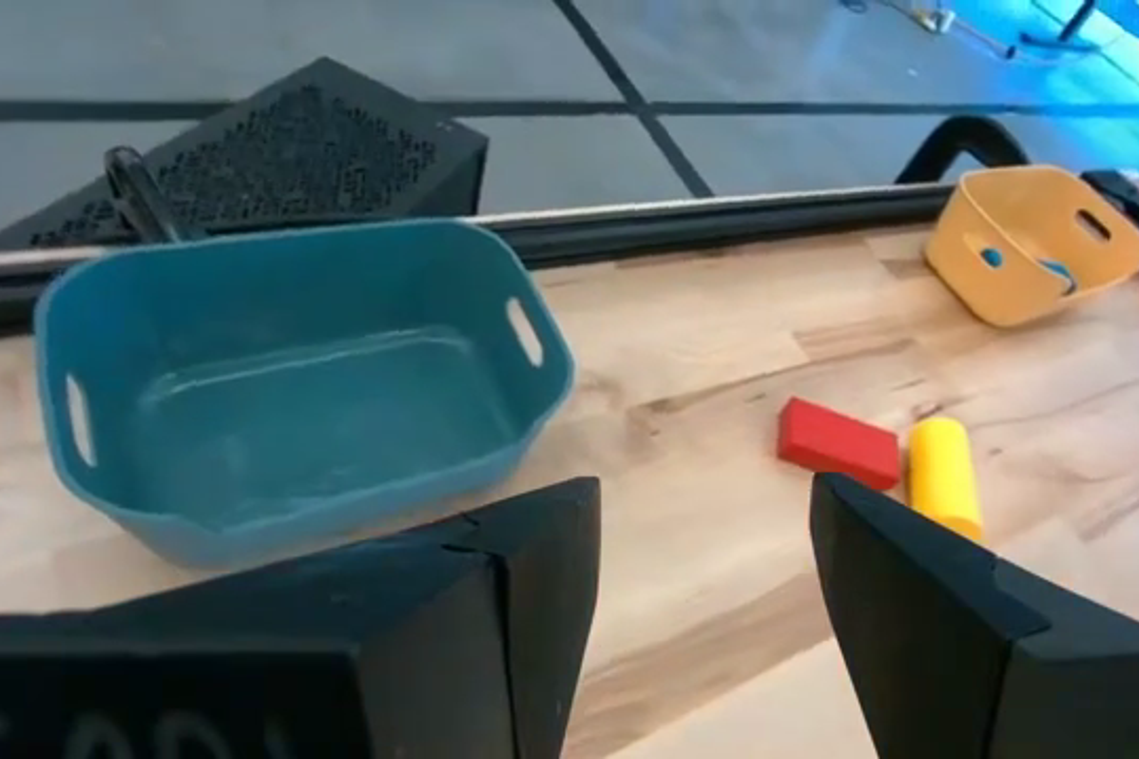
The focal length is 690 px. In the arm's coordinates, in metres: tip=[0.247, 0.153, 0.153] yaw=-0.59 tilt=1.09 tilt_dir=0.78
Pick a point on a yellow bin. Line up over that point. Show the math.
Yellow bin: at (1011, 245)
Spot straight below the gripper: (506, 740)
Error right in the image: about 0.271 m
Error up in the image: about 0.290 m
Image right, in the arm's axes = (cos(yaw), sin(yaw)) = (cos(-0.59), sin(-0.59)) = (0.831, -0.556)
Image up, in the arm's axes = (-sin(yaw), cos(yaw)) = (0.556, 0.831)
Move = error right * image right + error up * image up = 0.271 * (0.831, -0.556) + 0.290 * (0.556, 0.831) = (0.386, 0.090) m
New position = tip + move = (0.247, 0.153) + (0.386, 0.090) = (0.633, 0.243) m
Length of the move = sqrt(0.386^2 + 0.090^2) = 0.396 m
Already lined up (within 0.02 m)? 0.396 >= 0.02, so no
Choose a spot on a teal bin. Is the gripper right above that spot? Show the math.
Teal bin: at (304, 380)
Spot straight below the gripper: (506, 740)
Error right in the image: about -0.101 m
Error up in the image: about 0.127 m
Image right, in the arm's axes = (cos(yaw), sin(yaw)) = (cos(-0.59), sin(-0.59)) = (0.831, -0.556)
Image up, in the arm's axes = (-sin(yaw), cos(yaw)) = (0.556, 0.831)
Move = error right * image right + error up * image up = -0.101 * (0.831, -0.556) + 0.127 * (0.556, 0.831) = (-0.013, 0.162) m
New position = tip + move = (0.247, 0.153) + (-0.013, 0.162) = (0.234, 0.315) m
Length of the move = sqrt((-0.013)^2 + 0.162^2) = 0.163 m
Lined up (within 0.02 m)? 0.163 >= 0.02, so no
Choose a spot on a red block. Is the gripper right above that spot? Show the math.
Red block: at (829, 441)
Spot straight below the gripper: (506, 740)
Error right in the image: about 0.138 m
Error up in the image: about 0.139 m
Image right, in the arm's axes = (cos(yaw), sin(yaw)) = (cos(-0.59), sin(-0.59)) = (0.831, -0.556)
Image up, in the arm's axes = (-sin(yaw), cos(yaw)) = (0.556, 0.831)
Move = error right * image right + error up * image up = 0.138 * (0.831, -0.556) + 0.139 * (0.556, 0.831) = (0.192, 0.039) m
New position = tip + move = (0.247, 0.153) + (0.192, 0.039) = (0.439, 0.192) m
Length of the move = sqrt(0.192^2 + 0.039^2) = 0.196 m
Lined up (within 0.02 m)? 0.196 >= 0.02, so no
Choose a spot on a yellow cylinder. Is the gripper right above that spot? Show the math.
Yellow cylinder: at (941, 483)
Spot straight below the gripper: (506, 740)
Error right in the image: about 0.189 m
Error up in the image: about 0.119 m
Image right, in the arm's axes = (cos(yaw), sin(yaw)) = (cos(-0.59), sin(-0.59)) = (0.831, -0.556)
Image up, in the arm's axes = (-sin(yaw), cos(yaw)) = (0.556, 0.831)
Move = error right * image right + error up * image up = 0.189 * (0.831, -0.556) + 0.119 * (0.556, 0.831) = (0.223, -0.006) m
New position = tip + move = (0.247, 0.153) + (0.223, -0.006) = (0.470, 0.147) m
Length of the move = sqrt(0.223^2 + (-0.006)^2) = 0.223 m
Lined up (within 0.02 m)? 0.223 >= 0.02, so no
